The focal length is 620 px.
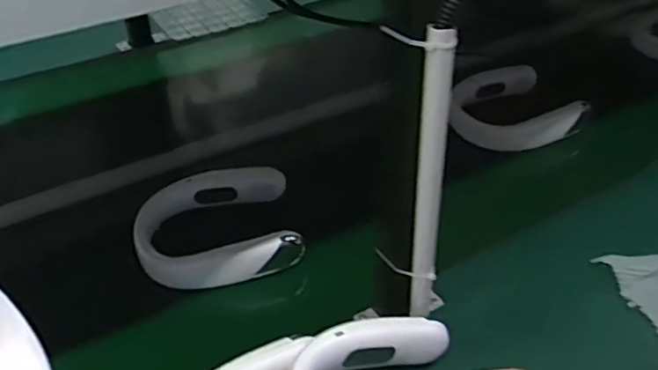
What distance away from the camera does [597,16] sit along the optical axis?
1.32 meters

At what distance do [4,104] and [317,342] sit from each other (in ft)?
3.57

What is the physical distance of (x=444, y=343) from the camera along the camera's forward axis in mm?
655

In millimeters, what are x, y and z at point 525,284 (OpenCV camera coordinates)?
(255, 129, 809)

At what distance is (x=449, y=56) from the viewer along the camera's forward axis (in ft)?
1.60

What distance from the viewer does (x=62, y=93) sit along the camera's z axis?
1.42 meters

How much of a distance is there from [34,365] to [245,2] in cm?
113.6

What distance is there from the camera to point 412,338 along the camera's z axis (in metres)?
0.64

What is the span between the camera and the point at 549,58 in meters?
1.25

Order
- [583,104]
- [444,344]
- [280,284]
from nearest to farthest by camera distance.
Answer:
[444,344] → [280,284] → [583,104]

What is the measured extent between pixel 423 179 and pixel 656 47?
2.761 ft

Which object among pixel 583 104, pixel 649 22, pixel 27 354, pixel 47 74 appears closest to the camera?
pixel 27 354

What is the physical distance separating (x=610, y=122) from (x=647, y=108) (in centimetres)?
5.7

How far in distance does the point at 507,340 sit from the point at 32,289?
65.8cm

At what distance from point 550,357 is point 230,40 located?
3.385ft

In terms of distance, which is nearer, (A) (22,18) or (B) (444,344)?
(B) (444,344)

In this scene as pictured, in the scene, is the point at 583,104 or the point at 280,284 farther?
the point at 583,104

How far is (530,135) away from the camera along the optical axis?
37.68 inches

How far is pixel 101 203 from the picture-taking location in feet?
2.98

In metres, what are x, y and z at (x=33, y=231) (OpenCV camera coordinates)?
(-0.440, 0.069, 0.932)

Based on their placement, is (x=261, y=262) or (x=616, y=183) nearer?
(x=261, y=262)

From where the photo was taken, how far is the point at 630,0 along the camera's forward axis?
1323mm

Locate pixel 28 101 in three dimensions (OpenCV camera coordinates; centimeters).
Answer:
(-66.6, -18.4, 138.5)
